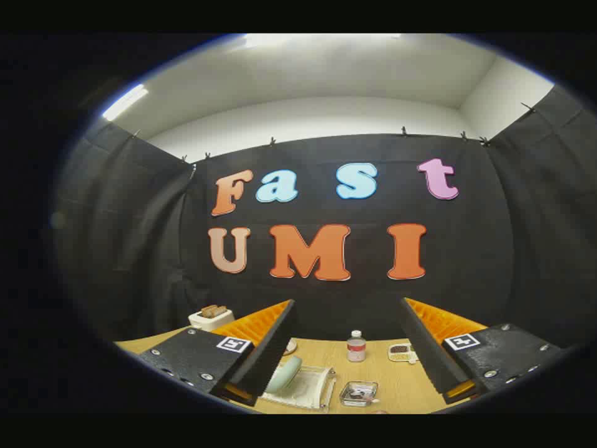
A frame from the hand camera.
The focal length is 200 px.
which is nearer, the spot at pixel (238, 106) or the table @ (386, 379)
Should be the table @ (386, 379).

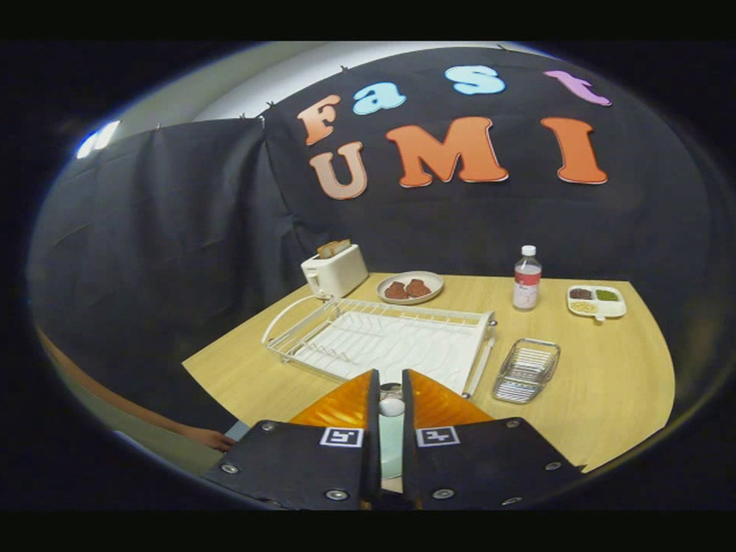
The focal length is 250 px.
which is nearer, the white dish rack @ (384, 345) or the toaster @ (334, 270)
Should be the white dish rack.

